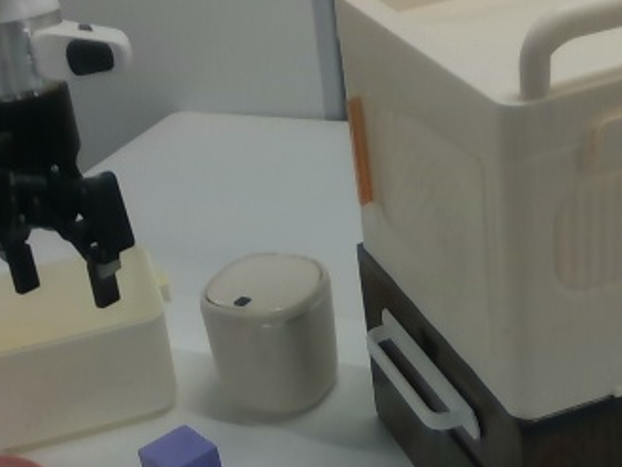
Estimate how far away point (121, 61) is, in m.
0.823
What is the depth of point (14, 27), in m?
0.790
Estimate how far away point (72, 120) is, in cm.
85.3
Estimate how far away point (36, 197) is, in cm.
85.7
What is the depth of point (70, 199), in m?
0.854
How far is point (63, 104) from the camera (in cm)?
83.9
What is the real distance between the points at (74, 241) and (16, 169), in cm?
6.8
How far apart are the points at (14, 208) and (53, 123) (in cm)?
8.1
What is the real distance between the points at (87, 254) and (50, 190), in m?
0.055
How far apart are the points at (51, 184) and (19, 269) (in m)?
0.104
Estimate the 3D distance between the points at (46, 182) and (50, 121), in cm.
4.8
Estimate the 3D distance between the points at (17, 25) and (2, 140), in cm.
8.3
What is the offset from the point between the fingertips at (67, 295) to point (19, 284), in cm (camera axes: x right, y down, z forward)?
-4.1, -1.0, 1.4
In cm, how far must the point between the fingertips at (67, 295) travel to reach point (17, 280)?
4.6
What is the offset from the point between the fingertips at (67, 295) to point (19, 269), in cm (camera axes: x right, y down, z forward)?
-4.1, -2.2, 1.2
